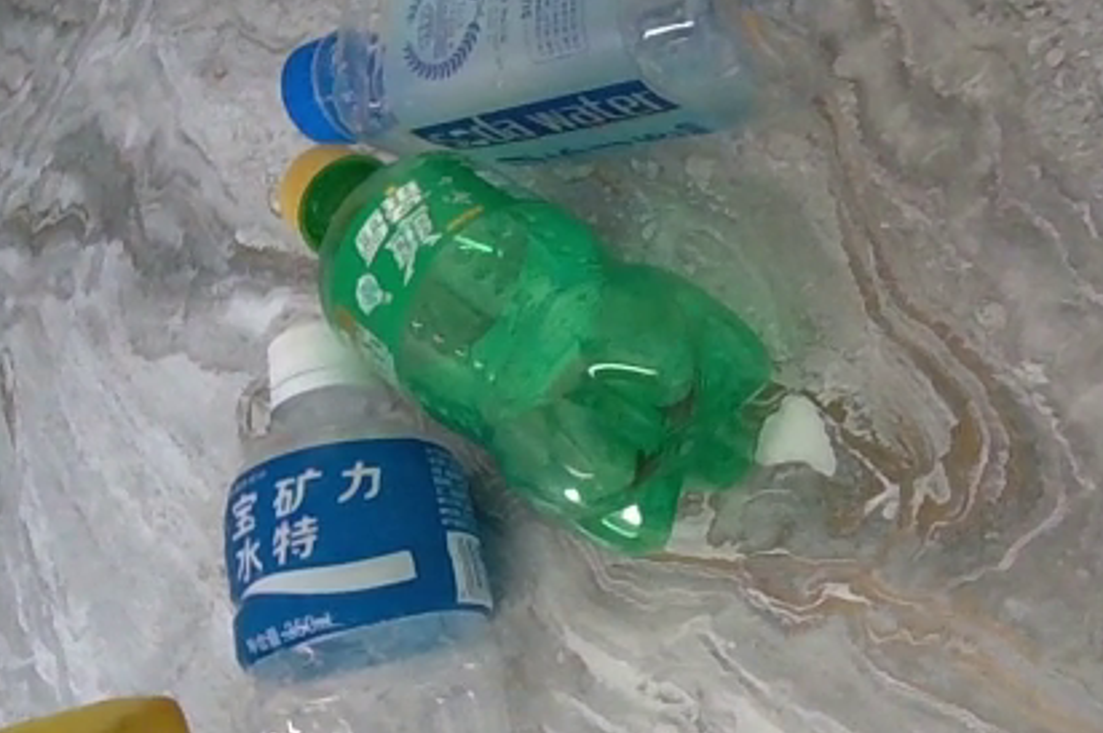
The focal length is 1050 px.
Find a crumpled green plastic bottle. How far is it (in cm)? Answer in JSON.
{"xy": [555, 349], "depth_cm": 21.7}
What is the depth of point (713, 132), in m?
0.27
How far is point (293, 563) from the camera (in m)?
0.25
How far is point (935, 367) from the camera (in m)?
0.23
